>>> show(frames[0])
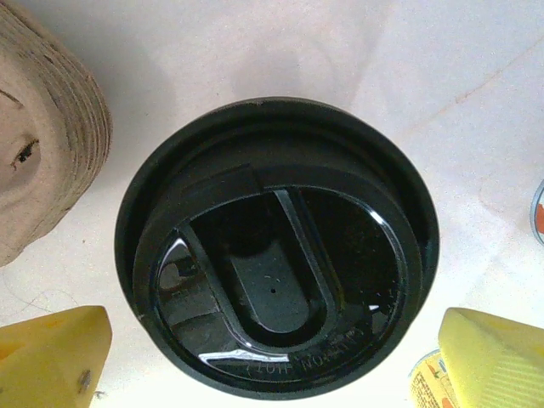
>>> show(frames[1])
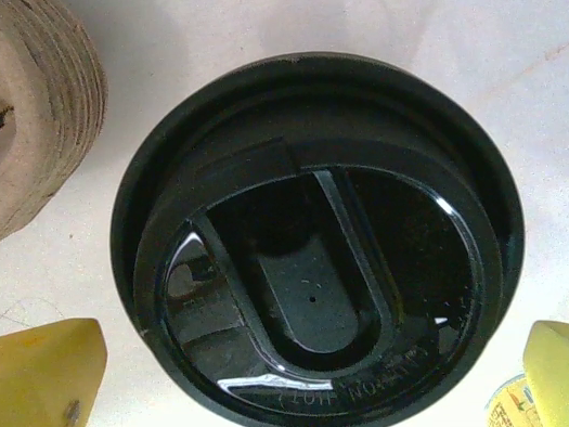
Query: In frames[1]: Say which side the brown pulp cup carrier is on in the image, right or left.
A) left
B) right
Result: A
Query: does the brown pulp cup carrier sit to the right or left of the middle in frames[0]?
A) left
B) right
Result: A
